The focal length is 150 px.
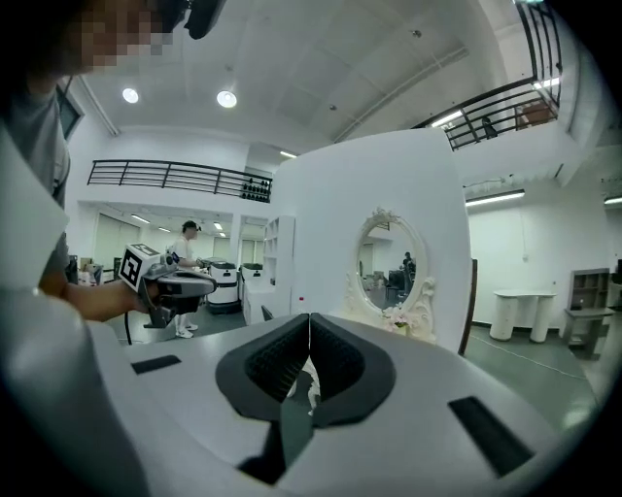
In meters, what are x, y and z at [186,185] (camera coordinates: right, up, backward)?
(-3.477, 1.644, -3.195)

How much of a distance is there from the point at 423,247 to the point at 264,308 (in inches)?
51.06

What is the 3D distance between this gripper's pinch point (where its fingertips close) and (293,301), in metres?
2.13

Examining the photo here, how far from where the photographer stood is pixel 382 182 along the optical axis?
915mm

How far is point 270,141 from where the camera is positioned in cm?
417.1

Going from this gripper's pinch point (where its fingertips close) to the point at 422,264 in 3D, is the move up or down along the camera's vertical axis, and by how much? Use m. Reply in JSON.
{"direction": "down", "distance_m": 0.048}

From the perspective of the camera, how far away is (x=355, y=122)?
4.13 m

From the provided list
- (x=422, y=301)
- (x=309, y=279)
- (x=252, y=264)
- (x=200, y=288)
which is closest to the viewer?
(x=200, y=288)

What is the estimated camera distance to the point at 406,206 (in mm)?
760

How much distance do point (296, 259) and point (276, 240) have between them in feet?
1.46

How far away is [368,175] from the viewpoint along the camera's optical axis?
1.03 m

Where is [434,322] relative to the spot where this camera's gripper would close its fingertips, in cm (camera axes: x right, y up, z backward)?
(62.0, -33.5, -44.9)

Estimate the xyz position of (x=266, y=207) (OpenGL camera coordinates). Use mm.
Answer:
(-1265, 1071, -3999)

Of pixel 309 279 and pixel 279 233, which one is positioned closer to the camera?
pixel 309 279

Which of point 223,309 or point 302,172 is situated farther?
point 223,309

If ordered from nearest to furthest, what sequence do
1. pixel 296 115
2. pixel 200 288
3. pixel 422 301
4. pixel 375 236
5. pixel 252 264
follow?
pixel 200 288
pixel 422 301
pixel 375 236
pixel 252 264
pixel 296 115

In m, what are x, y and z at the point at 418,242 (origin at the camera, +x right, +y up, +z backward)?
(0.568, 0.015, -0.684)

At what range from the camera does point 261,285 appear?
2.39 metres

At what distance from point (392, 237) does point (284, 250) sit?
1.59m

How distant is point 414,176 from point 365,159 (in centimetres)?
47.8

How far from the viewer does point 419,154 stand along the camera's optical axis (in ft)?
2.24

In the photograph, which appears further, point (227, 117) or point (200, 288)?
point (227, 117)

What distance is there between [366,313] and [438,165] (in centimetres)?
100.1

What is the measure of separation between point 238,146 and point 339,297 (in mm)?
5365

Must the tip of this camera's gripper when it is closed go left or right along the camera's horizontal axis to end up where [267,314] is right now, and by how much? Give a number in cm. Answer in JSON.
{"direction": "left", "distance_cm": 37.1}

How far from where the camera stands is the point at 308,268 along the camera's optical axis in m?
1.75

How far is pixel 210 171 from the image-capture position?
11.469ft
